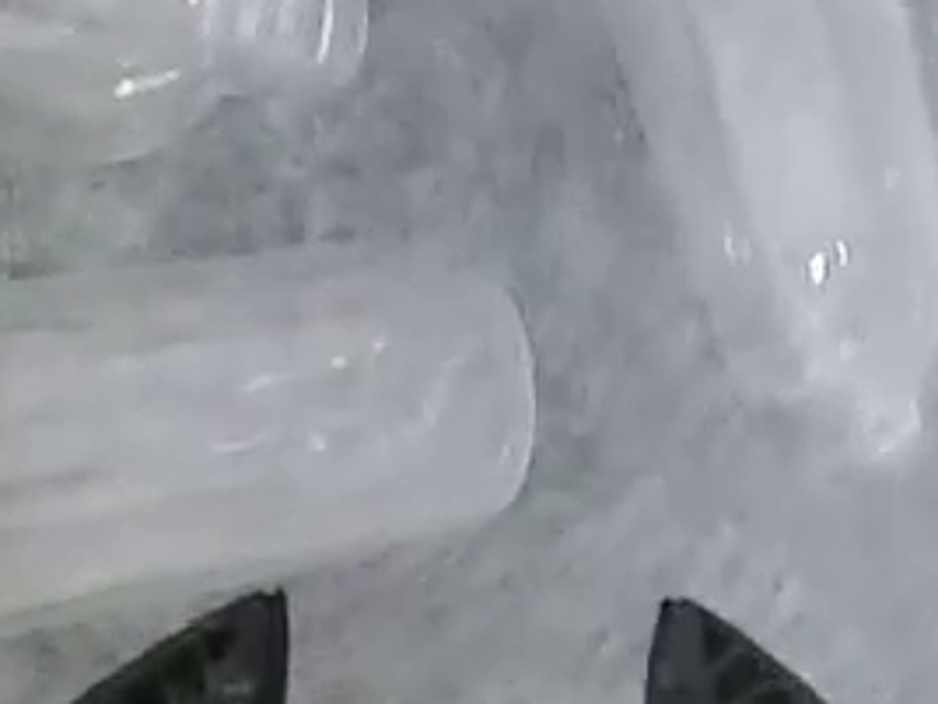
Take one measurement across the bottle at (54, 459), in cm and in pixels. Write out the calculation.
True size ≈ 4.6 cm
Edges: (22, 289), (83, 606)
Apparent size = √((83 − 22)² + (606 − 289)²) = 323 px
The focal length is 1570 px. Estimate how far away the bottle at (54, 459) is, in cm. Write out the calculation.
Distance = focal length × true size ÷ apparent size = 1570 × 4.6 ÷ 323 = 22.4 cm
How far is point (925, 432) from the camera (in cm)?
31.0
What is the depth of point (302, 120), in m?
0.222
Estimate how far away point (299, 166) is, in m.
0.223
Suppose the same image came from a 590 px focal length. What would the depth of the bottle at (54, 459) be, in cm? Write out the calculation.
Distance = focal length × true size ÷ apparent size = 590 × 4.6 ÷ 323 = 8.4 cm
